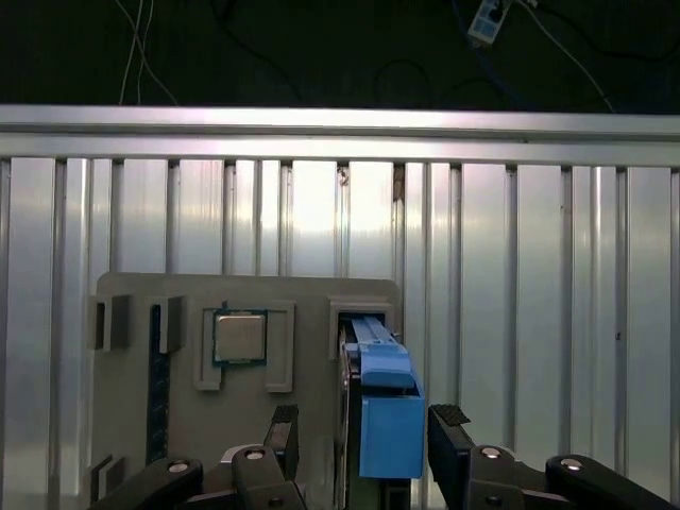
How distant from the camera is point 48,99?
1.147 metres

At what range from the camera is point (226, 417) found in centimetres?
28.5

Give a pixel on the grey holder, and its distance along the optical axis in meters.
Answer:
(129,415), 0.285 meters

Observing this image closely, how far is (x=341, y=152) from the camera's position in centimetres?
30.0

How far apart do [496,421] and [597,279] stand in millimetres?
124

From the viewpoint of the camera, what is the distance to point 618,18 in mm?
1162

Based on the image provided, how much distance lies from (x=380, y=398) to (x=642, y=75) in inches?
56.60

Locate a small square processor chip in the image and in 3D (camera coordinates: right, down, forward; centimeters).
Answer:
(242,338), at (-6.2, 5.2, 27.7)

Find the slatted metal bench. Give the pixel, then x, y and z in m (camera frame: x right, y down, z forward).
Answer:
[531,320], at (0.138, 0.043, 0.299)

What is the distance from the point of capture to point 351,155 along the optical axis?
0.300m

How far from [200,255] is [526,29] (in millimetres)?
1230

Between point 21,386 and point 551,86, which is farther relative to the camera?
point 551,86

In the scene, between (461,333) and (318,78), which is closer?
(461,333)

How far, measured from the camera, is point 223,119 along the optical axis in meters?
0.297

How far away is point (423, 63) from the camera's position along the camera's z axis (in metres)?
1.142

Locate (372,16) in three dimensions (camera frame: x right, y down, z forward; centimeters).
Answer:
(9.5, -66.3, 114.1)

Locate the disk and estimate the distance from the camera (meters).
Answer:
(385, 426), 0.136 meters

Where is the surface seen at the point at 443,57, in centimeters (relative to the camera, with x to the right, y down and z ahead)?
(29.0, -55.1, 114.3)

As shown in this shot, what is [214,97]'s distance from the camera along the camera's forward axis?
1144 mm

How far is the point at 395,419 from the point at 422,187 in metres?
0.198

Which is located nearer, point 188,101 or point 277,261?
point 277,261
